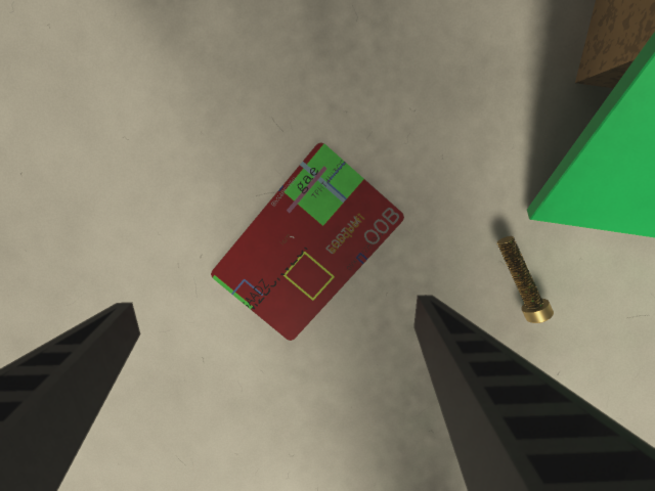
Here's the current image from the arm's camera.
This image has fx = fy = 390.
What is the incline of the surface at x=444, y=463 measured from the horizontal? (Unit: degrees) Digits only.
0
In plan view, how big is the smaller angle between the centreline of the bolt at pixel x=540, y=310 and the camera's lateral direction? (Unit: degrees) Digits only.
62
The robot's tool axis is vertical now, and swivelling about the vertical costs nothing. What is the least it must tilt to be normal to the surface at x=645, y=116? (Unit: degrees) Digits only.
42
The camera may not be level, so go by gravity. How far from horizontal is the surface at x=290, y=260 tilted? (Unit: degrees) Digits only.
0
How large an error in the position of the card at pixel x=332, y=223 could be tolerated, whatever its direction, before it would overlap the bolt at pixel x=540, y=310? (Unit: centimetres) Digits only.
4.4
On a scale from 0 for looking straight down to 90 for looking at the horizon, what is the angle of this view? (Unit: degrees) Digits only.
11
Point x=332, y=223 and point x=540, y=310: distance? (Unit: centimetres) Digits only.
10.3
